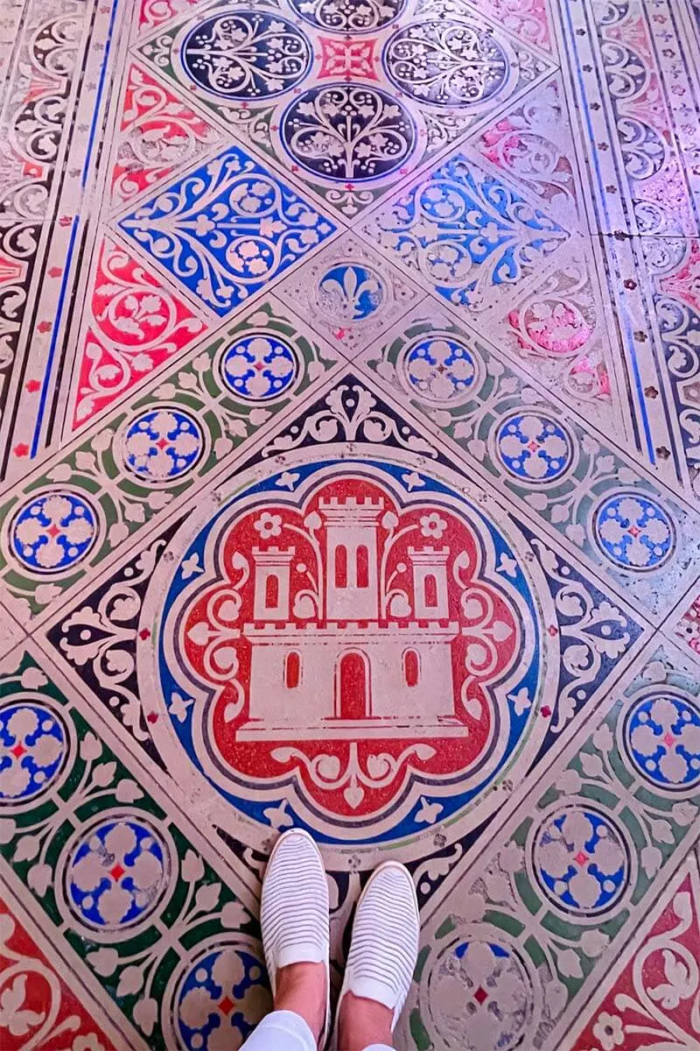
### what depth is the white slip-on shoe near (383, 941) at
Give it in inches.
52 inches

